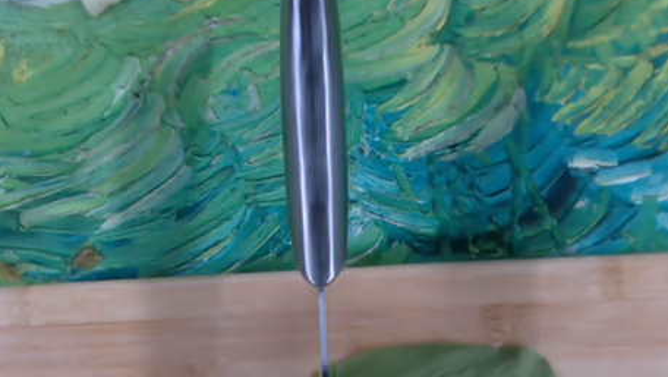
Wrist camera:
The distance from the camera to the spot at (199, 277) is 22.5 cm.
The camera's distance to the spot at (114, 343) comes out to 22.0 cm.
Along the camera's viewing axis, the spot at (78, 299) is 22.2 cm out.
From the viewpoint of this photo, the spot at (532, 185) is 23.4 cm away.
The spot at (428, 267) lies at roughly 22.3 cm from the camera.
In this image, the depth of the spot at (511, 374) is roughly 21.2 cm.
The spot at (547, 279) appears at a camera distance of 21.9 cm.
